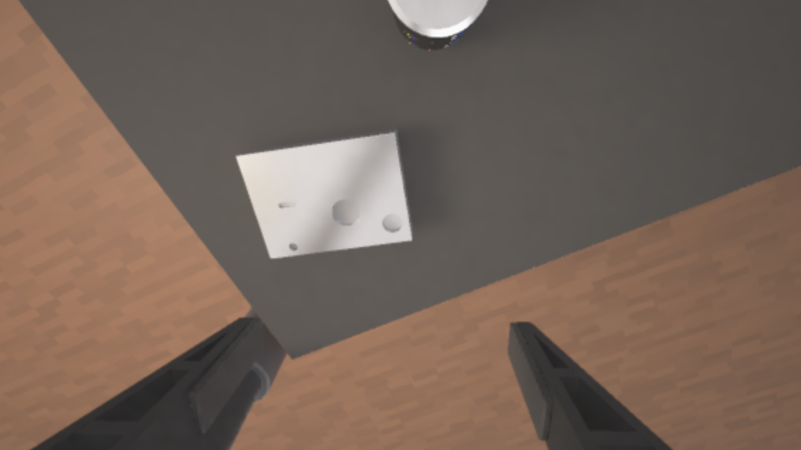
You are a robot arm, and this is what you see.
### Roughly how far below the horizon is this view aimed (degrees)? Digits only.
67

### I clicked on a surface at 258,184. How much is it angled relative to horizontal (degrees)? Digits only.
0

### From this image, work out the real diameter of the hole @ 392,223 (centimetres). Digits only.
2.2

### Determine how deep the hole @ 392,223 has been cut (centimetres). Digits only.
0.9

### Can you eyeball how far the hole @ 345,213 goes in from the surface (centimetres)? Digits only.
0.6

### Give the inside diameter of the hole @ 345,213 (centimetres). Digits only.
3.0

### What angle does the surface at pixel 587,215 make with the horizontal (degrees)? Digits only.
0

